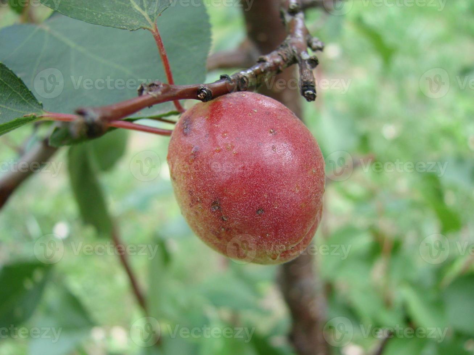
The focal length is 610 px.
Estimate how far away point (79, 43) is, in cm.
18.3
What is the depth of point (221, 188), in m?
0.142
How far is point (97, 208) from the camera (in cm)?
24.4
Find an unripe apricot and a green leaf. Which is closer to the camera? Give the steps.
Unripe apricot: pixel (247, 177), depth ≈ 14.2 cm
Green leaf: pixel (87, 189), depth ≈ 23.9 cm
Depths: 14.2 < 23.9
Closer: unripe apricot
